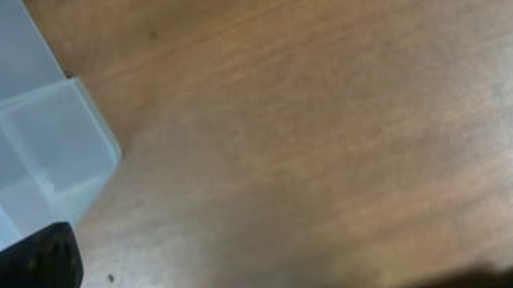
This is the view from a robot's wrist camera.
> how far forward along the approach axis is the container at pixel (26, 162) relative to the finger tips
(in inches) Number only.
8.1
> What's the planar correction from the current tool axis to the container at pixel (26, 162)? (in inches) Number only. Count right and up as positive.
[-7.9, -4.9]
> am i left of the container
No.
